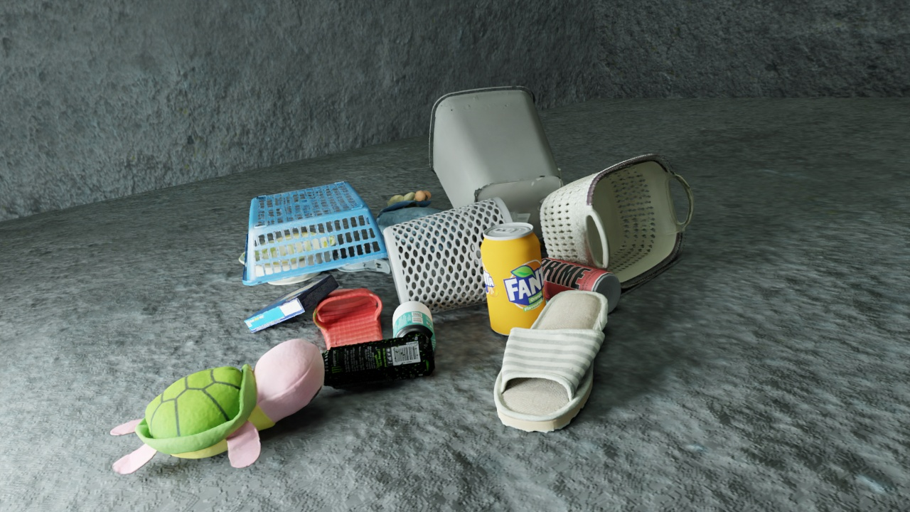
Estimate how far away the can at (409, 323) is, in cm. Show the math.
Opposite edges: (399, 305), (435, 347)
Physical size ~ 7.5 cm
Apparent size = sqrt((435 - 399)**2 + (347 - 305)**2) = 55 px
Focal length ~ 650 px
Depth = focal length * physical size / apparent size = 650 * 7.5 / 55 = 88.6 cm
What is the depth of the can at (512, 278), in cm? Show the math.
Opposite edges: (507, 223), (520, 327)
Physical size ~ 14.3 cm
Apparent size = sqrt((520 - 507)**2 + (327 - 223)**2) = 105 px
Depth = focal length * physical size / apparent size = 650 * 14.3 / 105 = 88.5 cm
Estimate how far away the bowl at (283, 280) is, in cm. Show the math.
Opposite edges: (239, 256), (309, 279)
Physical size ~ 14.6 cm
Apparent size = sqrt((309 - 239)**2 + (279 - 256)**2) = 74 px
Depth = focal length * physical size / apparent size = 650 * 14.6 / 74 = 128.2 cm
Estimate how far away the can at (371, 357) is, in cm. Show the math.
Opposite edges: (324, 371), (434, 352)
Physical size ~ 13.7 cm
Apparent size = sqrt((434 - 324)**2 + (371 - 352)**2) = 112 px
Depth = focal length * physical size / apparent size = 650 * 13.7 / 112 = 79.5 cm
